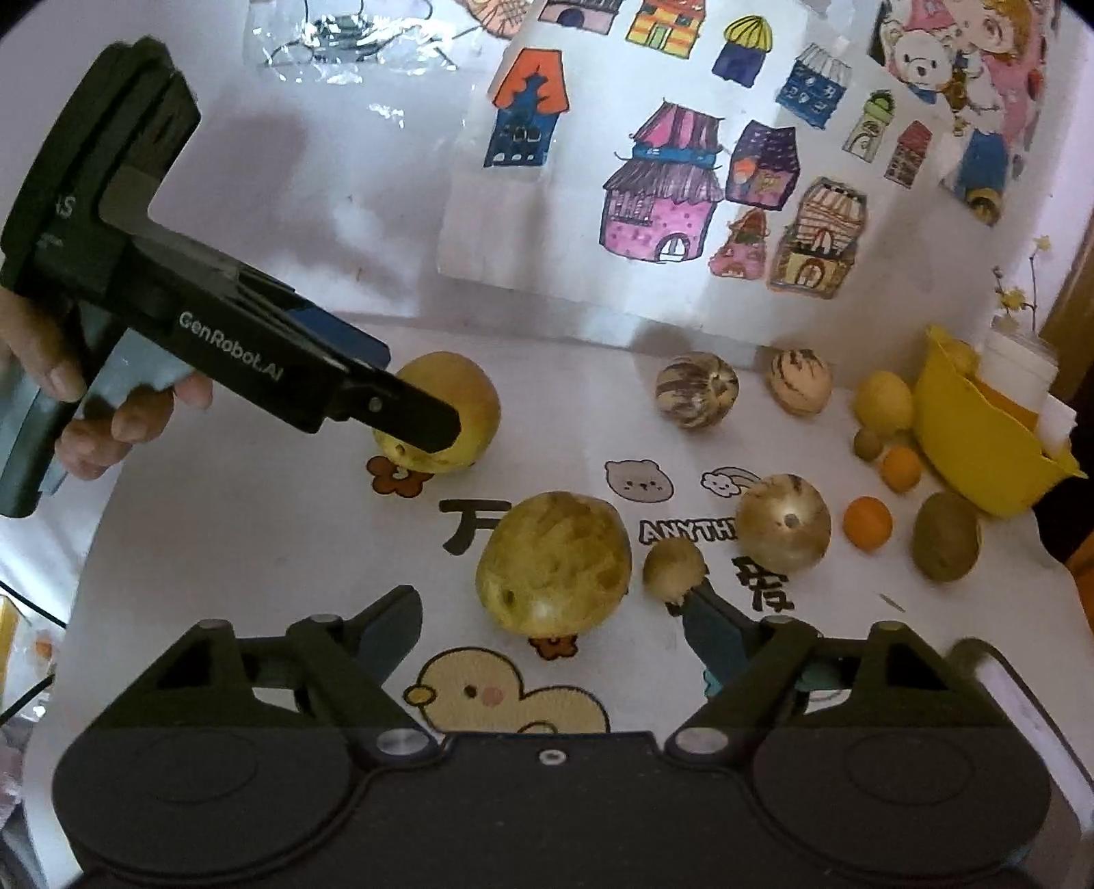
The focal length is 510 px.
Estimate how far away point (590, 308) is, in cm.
34.1
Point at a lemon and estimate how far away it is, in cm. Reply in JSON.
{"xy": [883, 403], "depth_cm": 37.0}
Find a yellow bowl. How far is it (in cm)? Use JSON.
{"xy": [989, 458], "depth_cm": 30.4}
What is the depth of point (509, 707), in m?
0.165
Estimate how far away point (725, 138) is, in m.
0.262
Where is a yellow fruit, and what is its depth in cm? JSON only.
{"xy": [552, 575], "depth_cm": 15.8}
